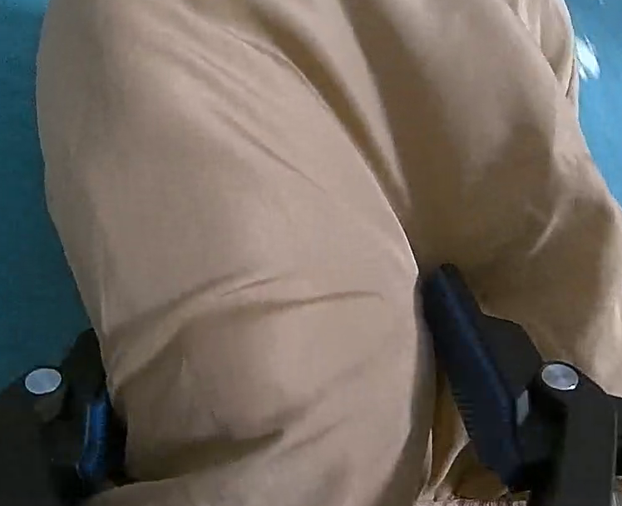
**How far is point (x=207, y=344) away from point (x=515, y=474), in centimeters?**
5.3 centimeters

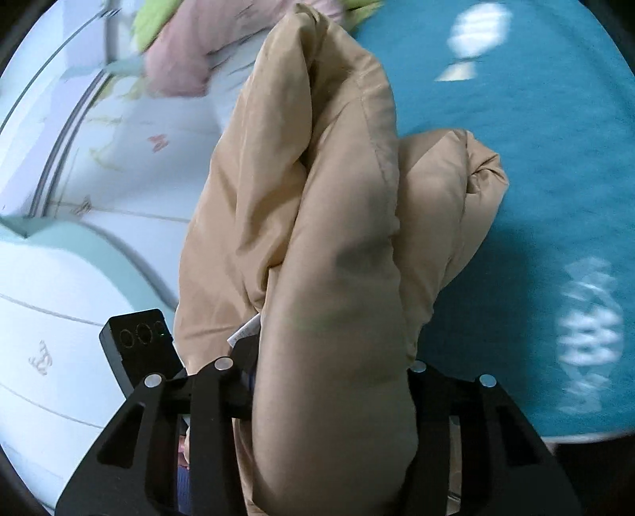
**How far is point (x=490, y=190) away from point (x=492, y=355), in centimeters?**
11.2 centimeters

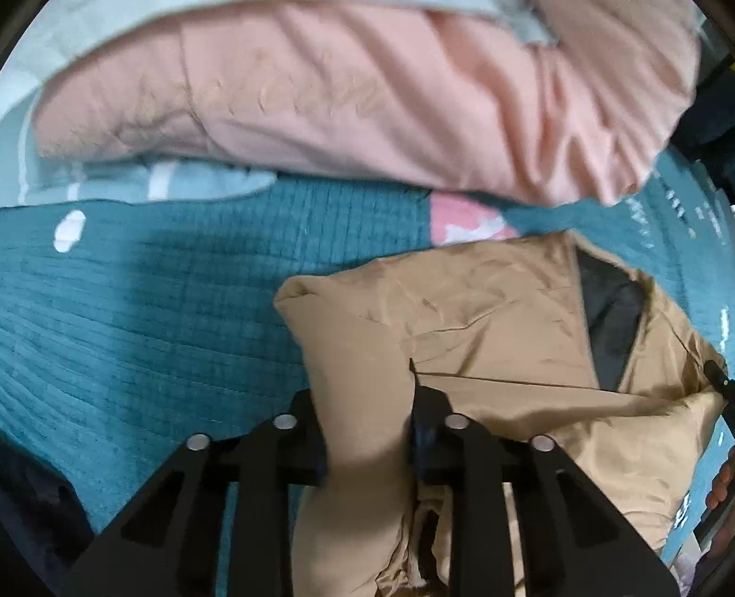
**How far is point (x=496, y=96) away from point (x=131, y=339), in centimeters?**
22.0 centimeters

